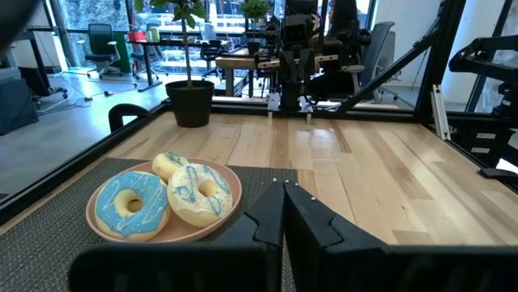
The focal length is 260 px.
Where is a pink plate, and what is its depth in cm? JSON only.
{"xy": [179, 231], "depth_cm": 31.1}
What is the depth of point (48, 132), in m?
2.77
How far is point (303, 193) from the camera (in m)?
0.09
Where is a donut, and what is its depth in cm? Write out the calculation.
Location: (132, 205)
Endpoints: (95, 206), (168, 206)
Span in the image = 168 − 95 = 73 px
Actual span ≈ 7.9 cm
Depth = focal length × actual span ÷ span in the image = 260 × 7.9 ÷ 73 = 28.1 cm
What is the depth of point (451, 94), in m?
3.38
